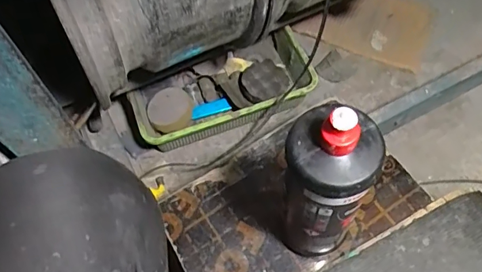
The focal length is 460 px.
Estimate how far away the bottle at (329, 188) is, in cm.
45.7
